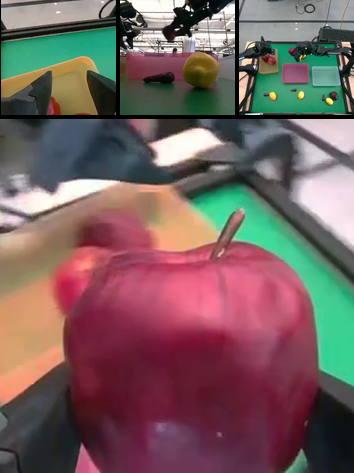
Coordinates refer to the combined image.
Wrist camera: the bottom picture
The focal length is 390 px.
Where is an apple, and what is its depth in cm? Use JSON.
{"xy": [189, 378], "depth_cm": 7.5}
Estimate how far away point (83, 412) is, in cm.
8.7
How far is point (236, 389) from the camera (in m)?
0.07
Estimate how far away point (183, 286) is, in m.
0.08
